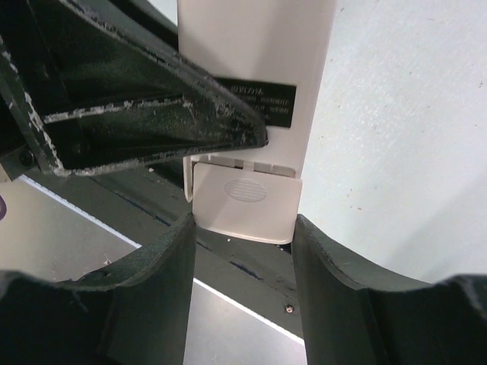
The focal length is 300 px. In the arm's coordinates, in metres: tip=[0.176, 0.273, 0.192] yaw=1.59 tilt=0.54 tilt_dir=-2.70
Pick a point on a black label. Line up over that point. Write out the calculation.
Black label: pixel (272, 99)
Going straight down, the gripper lands at: (244, 217)
Offset right in the image ≈ 0.015 m
Offset up in the image ≈ 0.060 m
Image right, in the arm's axes = (cos(yaw), sin(yaw)) = (cos(1.59), sin(1.59)) = (-0.019, 1.000)
Image up, in the arm's axes = (-sin(yaw), cos(yaw)) = (-1.000, -0.019)
Move = offset right · image right + offset up · image up = 0.015 · (-0.019, 1.000) + 0.060 · (-1.000, -0.019) = (-0.060, 0.014) m
New position = tip + move = (0.176, 0.273) + (-0.060, 0.014) = (0.116, 0.287) m
Distance to move = √((-0.060)² + 0.014²) = 0.062 m
Lined up already (within 0.02 m)? 0.062 ≥ 0.02, so no
